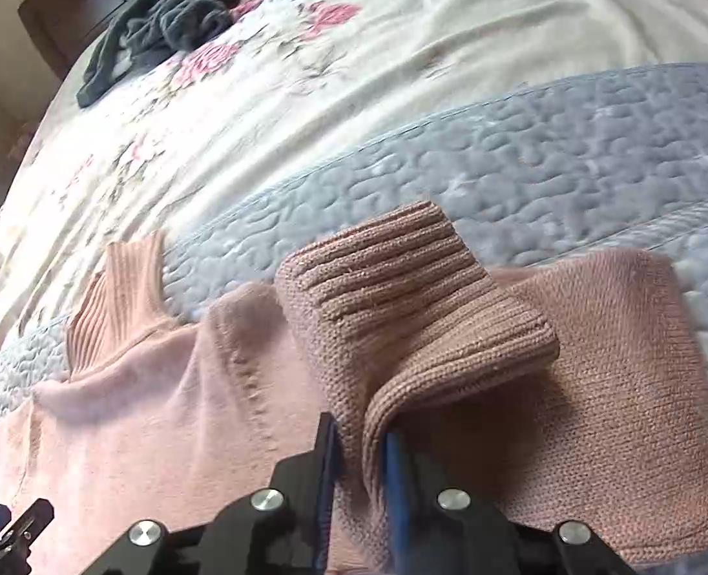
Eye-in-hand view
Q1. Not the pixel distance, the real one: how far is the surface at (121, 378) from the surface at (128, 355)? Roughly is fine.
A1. 2 cm

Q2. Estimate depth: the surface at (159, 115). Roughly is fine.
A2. 57 cm

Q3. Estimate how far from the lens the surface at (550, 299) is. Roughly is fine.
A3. 14 cm

